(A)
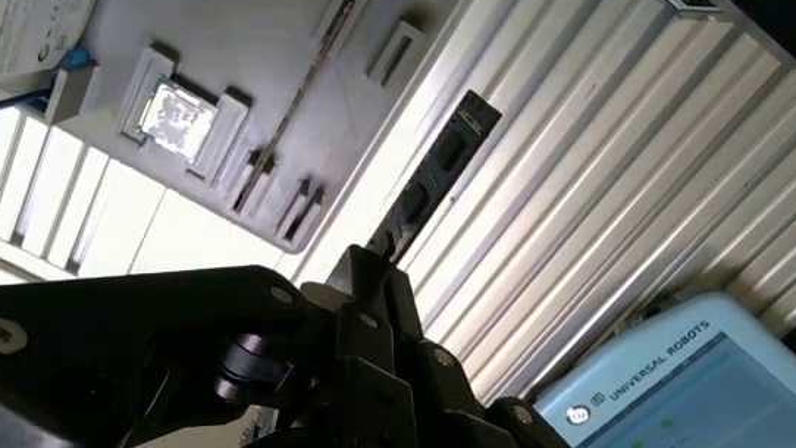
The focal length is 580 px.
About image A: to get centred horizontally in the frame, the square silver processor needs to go right.
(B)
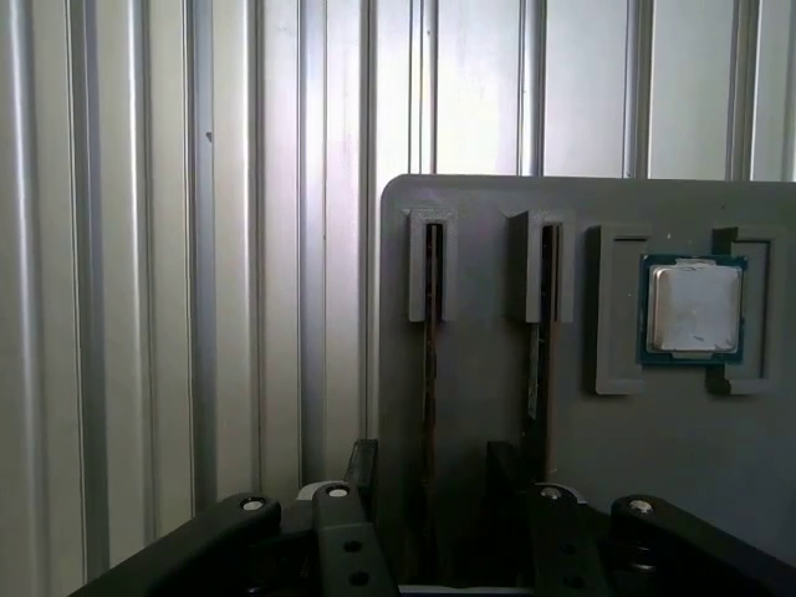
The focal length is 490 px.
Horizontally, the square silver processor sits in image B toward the right.
